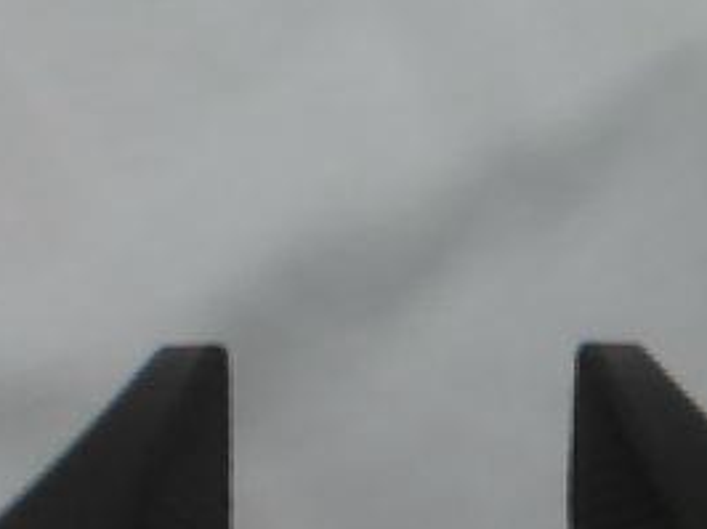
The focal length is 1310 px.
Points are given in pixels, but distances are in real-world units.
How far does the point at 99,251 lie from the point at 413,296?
0.152 feet

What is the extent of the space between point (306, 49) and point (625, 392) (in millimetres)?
99

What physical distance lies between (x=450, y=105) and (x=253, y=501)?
64 mm

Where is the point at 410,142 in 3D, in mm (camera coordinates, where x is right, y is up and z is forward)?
(9, 18, 196)

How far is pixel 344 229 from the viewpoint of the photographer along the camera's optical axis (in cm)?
19.2

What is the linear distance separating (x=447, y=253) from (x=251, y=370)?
0.034 meters

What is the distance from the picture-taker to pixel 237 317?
0.610 feet

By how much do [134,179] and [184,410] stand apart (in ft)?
0.272

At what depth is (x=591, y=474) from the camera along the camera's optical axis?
0.366 ft

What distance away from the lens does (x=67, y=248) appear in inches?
7.01

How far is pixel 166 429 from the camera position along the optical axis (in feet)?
0.328

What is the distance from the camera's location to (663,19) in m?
0.212

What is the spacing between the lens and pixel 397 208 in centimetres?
19.5

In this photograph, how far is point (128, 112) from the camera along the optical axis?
181mm

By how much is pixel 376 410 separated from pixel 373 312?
0.55 inches

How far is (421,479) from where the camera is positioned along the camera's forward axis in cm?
19.7

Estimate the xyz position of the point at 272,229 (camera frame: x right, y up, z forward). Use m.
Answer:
(-0.012, 0.005, 0.188)

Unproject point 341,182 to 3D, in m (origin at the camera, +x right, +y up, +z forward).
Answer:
(-0.002, 0.012, 0.192)
